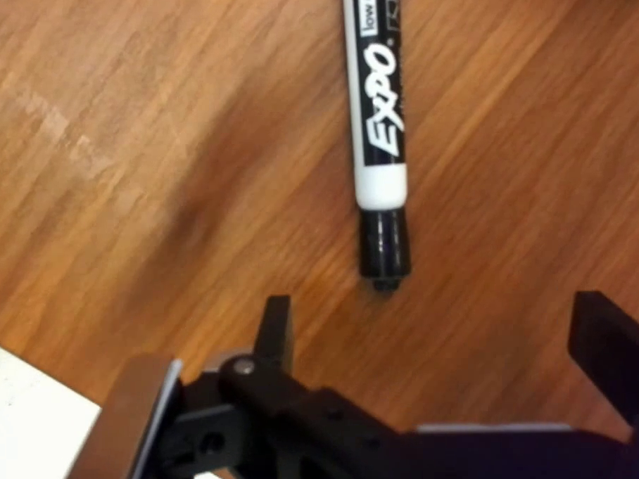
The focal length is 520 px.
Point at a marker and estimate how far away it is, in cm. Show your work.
Pixel: (386, 112)
Endpoints: (352, 144), (404, 142)
Apparent span = √((404 − 352)² + (144 − 142)²) = 52 px
Real span ≈ 1.6 cm
Depth = focal length × real span ÷ apparent span = 520 × 1.6 ÷ 52 = 16.0 cm
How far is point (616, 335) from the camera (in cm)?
13.1
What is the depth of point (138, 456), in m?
0.083
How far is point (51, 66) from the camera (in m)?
0.163
